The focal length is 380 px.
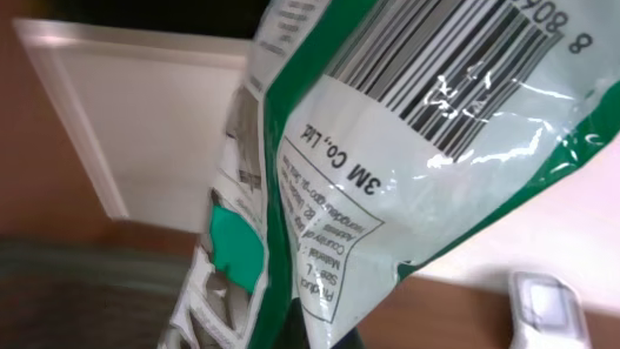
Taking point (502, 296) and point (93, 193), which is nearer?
point (502, 296)

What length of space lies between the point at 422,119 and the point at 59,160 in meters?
0.79

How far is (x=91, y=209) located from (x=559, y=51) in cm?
86.9

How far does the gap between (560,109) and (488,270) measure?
68.0 centimetres

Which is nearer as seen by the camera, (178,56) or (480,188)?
(480,188)

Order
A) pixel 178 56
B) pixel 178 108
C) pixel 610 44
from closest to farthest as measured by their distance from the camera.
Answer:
1. pixel 610 44
2. pixel 178 56
3. pixel 178 108

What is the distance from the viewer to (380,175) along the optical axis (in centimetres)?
7.7

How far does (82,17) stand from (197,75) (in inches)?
9.59

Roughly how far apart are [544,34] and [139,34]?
2.124 ft

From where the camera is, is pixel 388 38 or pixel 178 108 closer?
pixel 388 38

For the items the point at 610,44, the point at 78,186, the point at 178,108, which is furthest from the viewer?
the point at 78,186

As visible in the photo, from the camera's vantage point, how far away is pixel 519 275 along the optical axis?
0.60 meters

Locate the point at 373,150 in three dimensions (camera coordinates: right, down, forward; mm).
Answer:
(13, -5, 78)

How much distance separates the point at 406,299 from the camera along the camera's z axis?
2.194ft

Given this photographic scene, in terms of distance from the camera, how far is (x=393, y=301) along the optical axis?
0.67 meters

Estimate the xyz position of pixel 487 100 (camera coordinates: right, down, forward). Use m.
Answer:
(0.035, -0.014, 0.074)

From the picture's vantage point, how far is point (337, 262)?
3.10 inches

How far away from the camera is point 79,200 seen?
752 millimetres

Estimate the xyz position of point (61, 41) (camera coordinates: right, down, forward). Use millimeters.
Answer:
(-391, -209, 613)

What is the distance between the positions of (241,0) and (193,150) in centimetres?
26.2

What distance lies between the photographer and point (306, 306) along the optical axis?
78mm

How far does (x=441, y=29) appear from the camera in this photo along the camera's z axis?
2.97 inches

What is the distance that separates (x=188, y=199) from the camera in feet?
2.46
